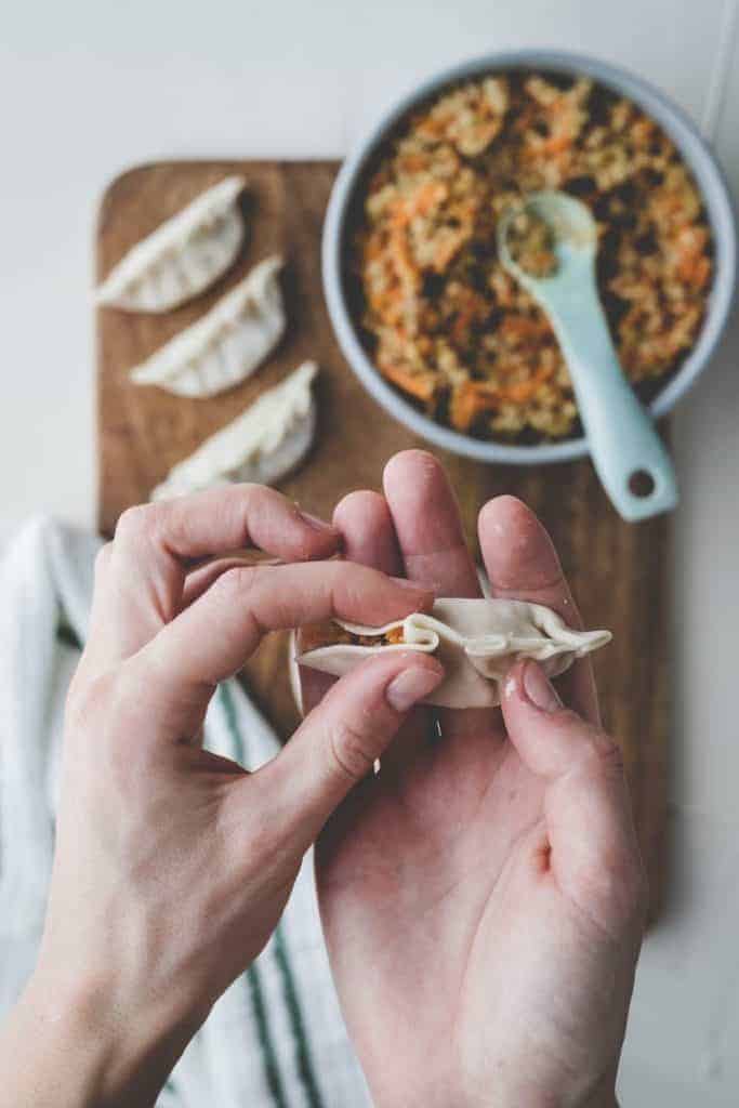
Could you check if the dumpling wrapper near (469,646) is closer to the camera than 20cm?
No

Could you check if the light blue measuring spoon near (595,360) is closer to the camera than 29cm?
No

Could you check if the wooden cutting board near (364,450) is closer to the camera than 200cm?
Yes

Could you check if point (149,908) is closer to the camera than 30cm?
No

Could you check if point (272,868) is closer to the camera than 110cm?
Yes

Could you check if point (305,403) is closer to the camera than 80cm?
Yes

